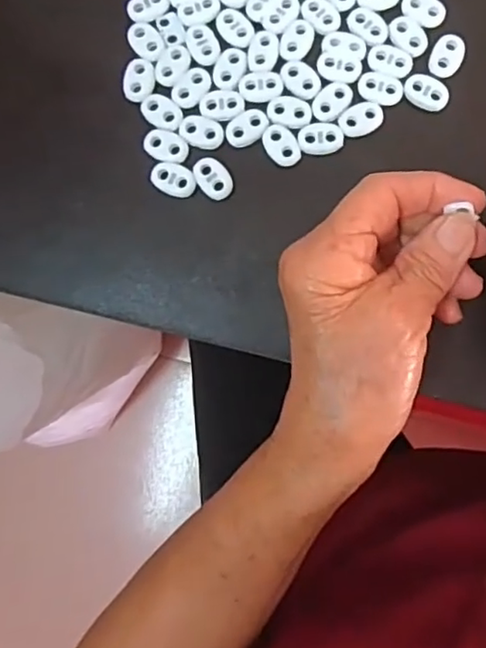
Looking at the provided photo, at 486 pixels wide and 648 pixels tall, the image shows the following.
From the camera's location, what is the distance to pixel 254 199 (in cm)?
29.6

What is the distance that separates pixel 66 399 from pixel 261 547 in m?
0.29

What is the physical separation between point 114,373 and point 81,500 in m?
1.73

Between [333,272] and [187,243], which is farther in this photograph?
[187,243]

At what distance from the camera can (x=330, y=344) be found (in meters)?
0.22

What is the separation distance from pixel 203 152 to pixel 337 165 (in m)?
0.07

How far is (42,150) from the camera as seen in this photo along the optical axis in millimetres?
307

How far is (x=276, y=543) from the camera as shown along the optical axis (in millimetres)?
259

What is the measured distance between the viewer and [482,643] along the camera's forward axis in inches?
10.38

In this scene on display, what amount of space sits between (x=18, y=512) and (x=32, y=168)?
197.8 centimetres

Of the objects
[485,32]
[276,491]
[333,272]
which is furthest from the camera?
[485,32]

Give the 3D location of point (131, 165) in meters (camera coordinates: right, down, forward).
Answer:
(-0.055, -0.079, 0.298)

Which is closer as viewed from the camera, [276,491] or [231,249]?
[276,491]

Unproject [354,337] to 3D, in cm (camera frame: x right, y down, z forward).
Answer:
(4.0, 0.4, 21.5)

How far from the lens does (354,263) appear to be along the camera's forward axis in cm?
21.8

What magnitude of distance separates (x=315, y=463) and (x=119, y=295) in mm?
129

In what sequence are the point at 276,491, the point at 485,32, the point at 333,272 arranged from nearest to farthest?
the point at 333,272 → the point at 276,491 → the point at 485,32

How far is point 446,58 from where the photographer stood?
28.0cm

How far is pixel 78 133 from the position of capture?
1.002ft

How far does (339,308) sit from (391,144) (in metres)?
0.12

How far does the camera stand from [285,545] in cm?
26.0

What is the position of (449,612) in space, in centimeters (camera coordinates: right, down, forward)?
(9.1, 12.4, 28.1)
